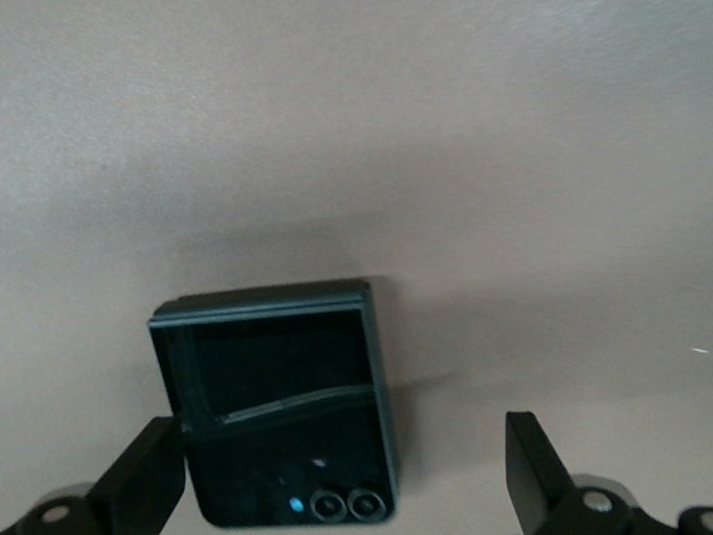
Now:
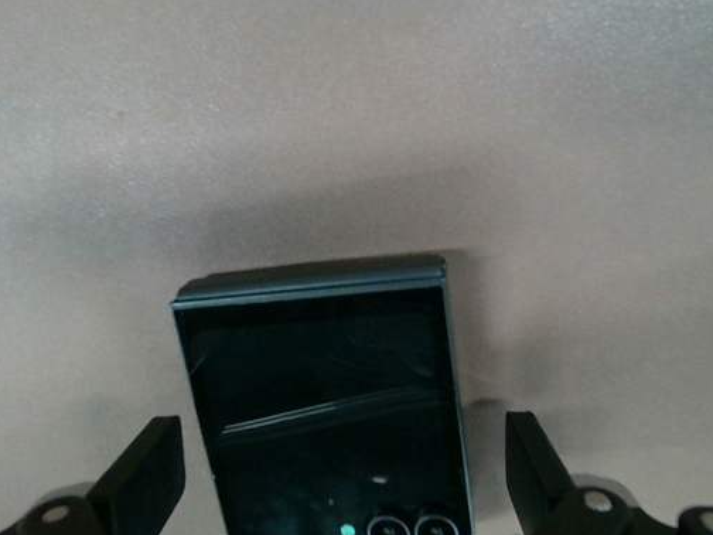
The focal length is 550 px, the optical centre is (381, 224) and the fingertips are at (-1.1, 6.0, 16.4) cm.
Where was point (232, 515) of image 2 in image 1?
[203, 493]
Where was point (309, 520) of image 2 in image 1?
[264, 495]
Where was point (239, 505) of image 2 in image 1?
[208, 485]
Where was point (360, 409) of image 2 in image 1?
[303, 409]
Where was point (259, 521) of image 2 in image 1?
[224, 497]
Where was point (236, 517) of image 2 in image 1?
[206, 494]
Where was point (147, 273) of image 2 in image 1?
[129, 294]
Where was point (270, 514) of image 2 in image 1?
[233, 491]
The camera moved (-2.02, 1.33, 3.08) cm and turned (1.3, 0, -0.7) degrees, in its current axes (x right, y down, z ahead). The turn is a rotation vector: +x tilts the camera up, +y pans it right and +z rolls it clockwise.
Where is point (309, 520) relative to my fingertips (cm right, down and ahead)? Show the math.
Same point in image 1: (264, 495)
Lens distortion: small
With the camera's turn undone = (264, 495) rotated by (-1.3, 0, 0.7) degrees = (259, 509)
Disparity in x = 259 − 309 = -50 px
Pixels from centre = 259 − 381 = -122 px
Depth = (focal length × move right − pixels from centre × move ahead) ÷ disparity = (550 × (-2.02) − (-122) × 3.08) ÷ (-50) = (-1111 − (-375.76)) ÷ (-50) = -735.24 ÷ (-50) = 14.7 cm
Right of the camera = (x − centre x) × depth ÷ focal length = (309 − 381) × 14.7 ÷ 550 = -1.9 cm
Down from the camera = (y − centre y) × depth ÷ focal length = (520 − 224) × 14.7 ÷ 550 = 7.9 cm
From the fingertips = (right, down, depth) − fingertips = (-1.9, 7.9, 14.7) − (-1.1, 6.0, 16.4) = (-0.8, 1.9, -1.7) cm
Between the fingers? maybe
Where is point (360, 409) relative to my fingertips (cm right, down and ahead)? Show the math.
Same point in image 1: (303, 409)
Lens distortion: small
With the camera's turn undone = (303, 409) rotated by (-1.3, 0, 0.7) degrees = (300, 422)
Disparity in x = 300 − 360 = -60 px
Pixels from centre = 300 − 381 = -81 px
Depth = (focal length × move right − pixels from centre × move ahead) ÷ disparity = (550 × (-2.02) − (-81) × 3.08) ÷ (-60) = (-1111 − (-249.48)) ÷ (-60) = -861.52 ÷ (-60) = 14.4 cm
Right of the camera = (x − centre x) × depth ÷ focal length = (360 − 381) × 14.4 ÷ 550 = -0.5 cm
Down from the camera = (y − centre y) × depth ÷ focal length = (409 − 224) × 14.4 ÷ 550 = 4.8 cm
From the fingertips = (right, down, depth) − fingertips = (-0.5, 4.8, 14.4) − (-1.1, 6.0, 16.4) = (0.6, -1.2, -2.0) cm
Between the fingers? maybe
